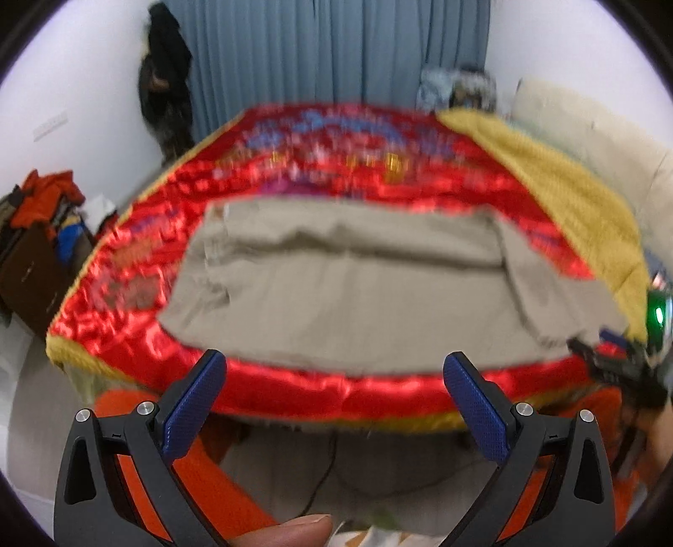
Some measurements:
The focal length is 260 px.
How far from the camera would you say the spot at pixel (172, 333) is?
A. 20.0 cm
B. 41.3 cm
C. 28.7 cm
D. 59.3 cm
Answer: C. 28.7 cm
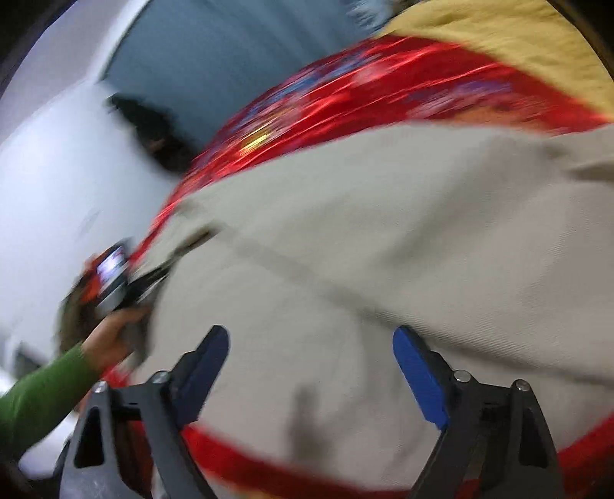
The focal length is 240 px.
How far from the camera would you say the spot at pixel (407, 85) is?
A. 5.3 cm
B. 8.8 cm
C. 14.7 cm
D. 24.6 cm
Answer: D. 24.6 cm
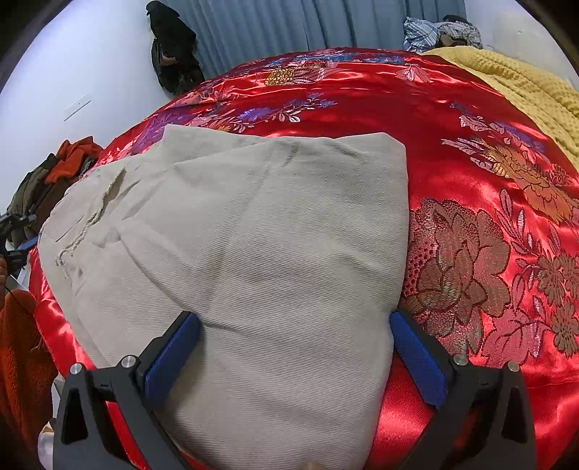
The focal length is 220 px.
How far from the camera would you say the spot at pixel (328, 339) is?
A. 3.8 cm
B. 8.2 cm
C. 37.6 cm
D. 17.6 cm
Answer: B. 8.2 cm
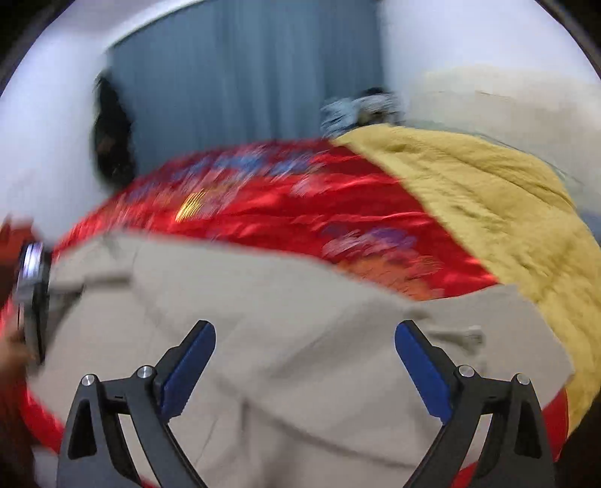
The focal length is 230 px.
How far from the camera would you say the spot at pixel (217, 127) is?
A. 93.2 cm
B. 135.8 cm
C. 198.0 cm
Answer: C. 198.0 cm
